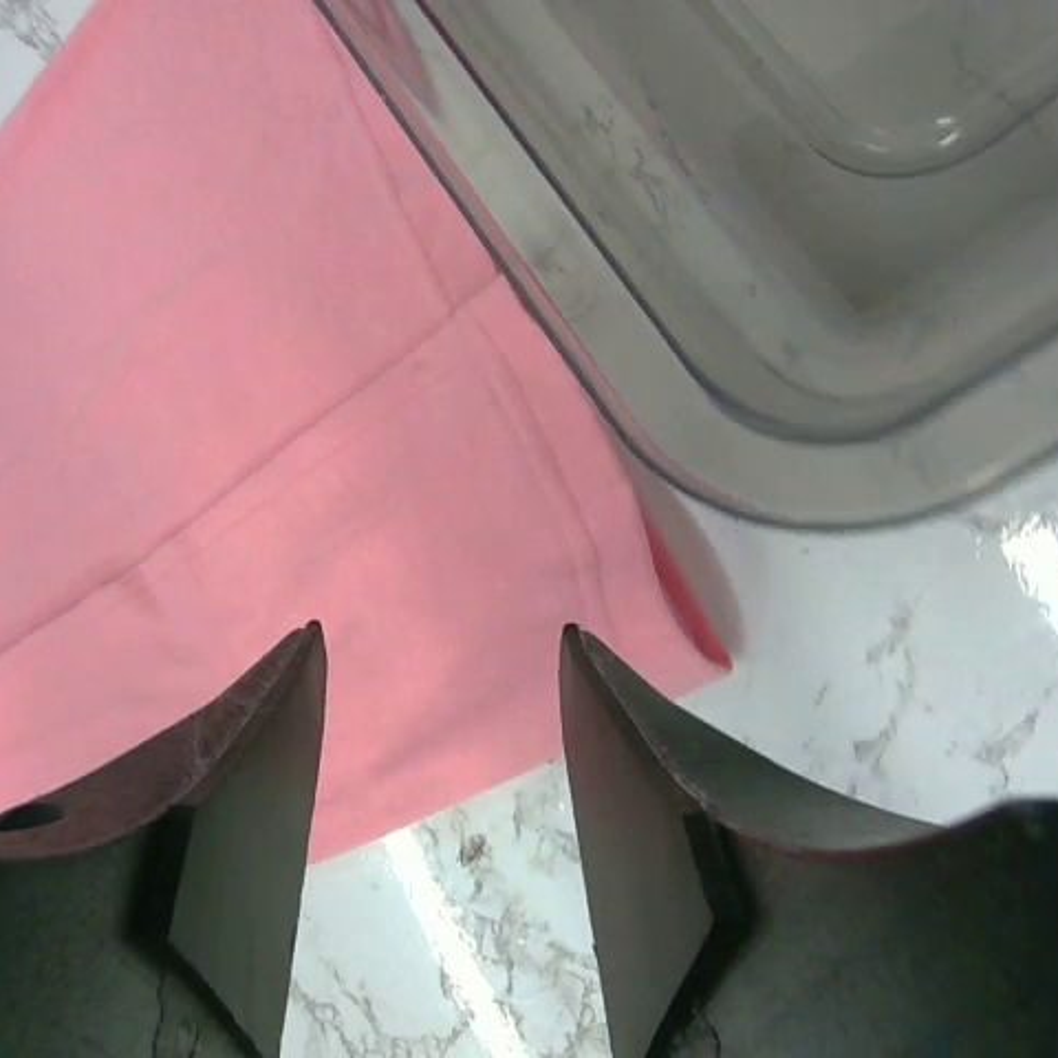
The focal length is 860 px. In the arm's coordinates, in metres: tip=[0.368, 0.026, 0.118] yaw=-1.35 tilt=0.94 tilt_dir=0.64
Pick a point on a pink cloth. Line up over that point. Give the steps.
Pink cloth: pixel (199, 386)
Spot straight below the gripper: (627, 593)
Gap right in the image ≈ -0.158 m
Gap up in the image ≈ 0.068 m
Image right, in the arm's axes = (cos(yaw), sin(yaw)) = (cos(-1.35), sin(-1.35)) = (0.219, -0.976)
Image up, in the arm's axes = (-sin(yaw), cos(yaw)) = (0.976, 0.219)
Move = gap right × image right + gap up × image up = -0.158 × (0.219, -0.976) + 0.068 × (0.976, 0.219) = (0.032, 0.169) m
New position = tip + move = (0.368, 0.026) + (0.032, 0.169) = (0.400, 0.195) m
Length of the move = √(0.032² + 0.169²) = 0.172 m
Lined up already (within 0.02 m)? 0.172 ≥ 0.02, so no
